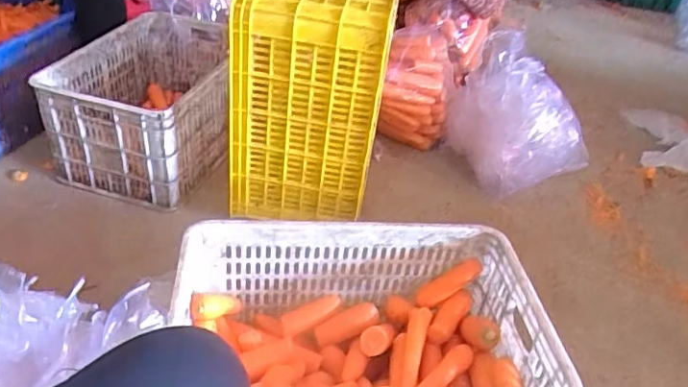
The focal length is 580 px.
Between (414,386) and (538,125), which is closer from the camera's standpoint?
(414,386)

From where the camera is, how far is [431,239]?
974 millimetres

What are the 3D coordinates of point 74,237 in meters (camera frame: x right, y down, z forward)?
(-0.615, 0.101, 1.294)

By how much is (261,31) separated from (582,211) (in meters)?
0.960

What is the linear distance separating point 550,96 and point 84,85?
117.3 centimetres

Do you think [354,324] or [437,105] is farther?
[437,105]

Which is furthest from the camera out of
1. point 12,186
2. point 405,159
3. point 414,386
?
point 405,159

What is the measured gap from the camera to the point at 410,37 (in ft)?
5.117

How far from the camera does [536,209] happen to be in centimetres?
150.9

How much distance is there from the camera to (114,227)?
1286mm

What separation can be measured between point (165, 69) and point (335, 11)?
77.3 cm

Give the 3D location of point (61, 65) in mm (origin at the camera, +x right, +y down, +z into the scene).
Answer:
(-655, -296, 1319)

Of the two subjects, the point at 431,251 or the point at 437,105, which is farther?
the point at 437,105

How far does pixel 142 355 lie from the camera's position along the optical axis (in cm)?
45.4

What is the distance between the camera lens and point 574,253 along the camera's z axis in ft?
4.759

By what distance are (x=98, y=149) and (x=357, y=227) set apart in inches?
27.48

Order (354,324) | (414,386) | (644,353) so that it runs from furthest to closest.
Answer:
(644,353) > (354,324) > (414,386)

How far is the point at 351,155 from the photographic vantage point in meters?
1.207

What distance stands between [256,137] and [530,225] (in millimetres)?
753

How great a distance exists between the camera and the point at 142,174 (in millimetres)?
1314

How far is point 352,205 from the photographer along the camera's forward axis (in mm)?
1281

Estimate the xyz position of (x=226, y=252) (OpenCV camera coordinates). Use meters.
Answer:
(-0.192, 0.096, 0.935)

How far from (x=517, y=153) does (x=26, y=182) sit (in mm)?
1217
